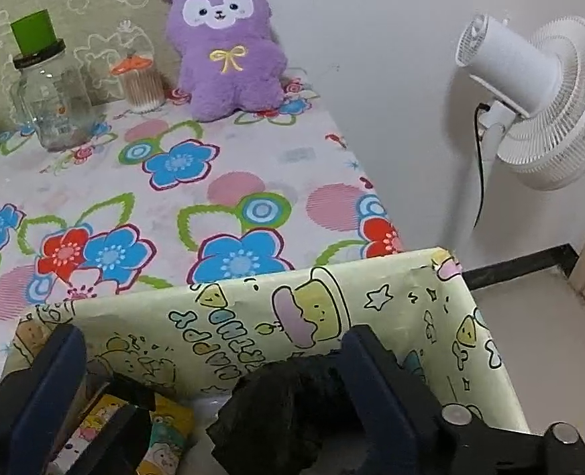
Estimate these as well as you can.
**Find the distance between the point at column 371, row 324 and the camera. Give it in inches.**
The distance from the camera to the point at column 371, row 324 is 7.4in.

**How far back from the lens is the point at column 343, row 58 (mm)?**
The distance from the camera to the point at column 343, row 58 is 621mm.

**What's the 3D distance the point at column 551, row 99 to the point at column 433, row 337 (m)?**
distance from the point at column 551, row 99 to the point at column 433, row 337 is roughly 0.518m

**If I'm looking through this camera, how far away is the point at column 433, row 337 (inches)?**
From the viewpoint of this photo, the point at column 433, row 337 is 6.9in away.

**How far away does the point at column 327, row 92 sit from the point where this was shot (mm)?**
In this image, the depth of the point at column 327, row 92 is roughly 658mm.

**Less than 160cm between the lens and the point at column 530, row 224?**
Yep

